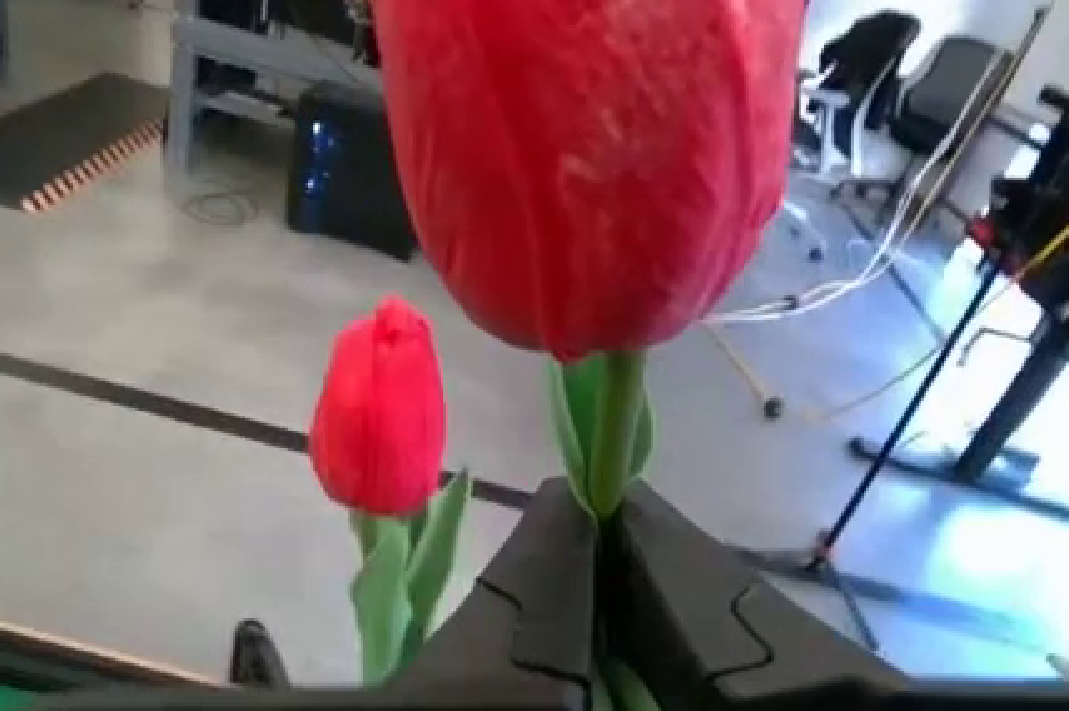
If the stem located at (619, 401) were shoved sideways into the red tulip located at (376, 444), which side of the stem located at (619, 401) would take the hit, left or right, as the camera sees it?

left

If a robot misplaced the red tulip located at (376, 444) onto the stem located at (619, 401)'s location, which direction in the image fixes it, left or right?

left

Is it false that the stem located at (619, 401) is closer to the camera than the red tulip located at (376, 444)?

no

